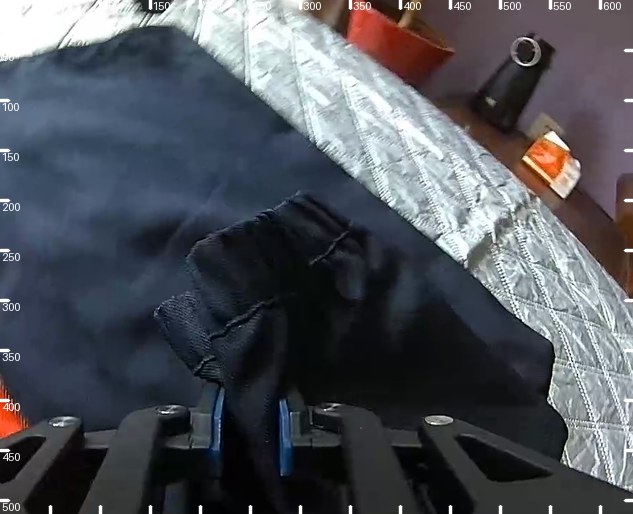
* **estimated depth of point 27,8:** 30.2cm
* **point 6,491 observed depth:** 5.5cm
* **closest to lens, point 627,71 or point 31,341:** point 31,341
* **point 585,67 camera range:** 107.5cm
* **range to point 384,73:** 52.2cm
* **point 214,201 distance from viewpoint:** 24.0cm
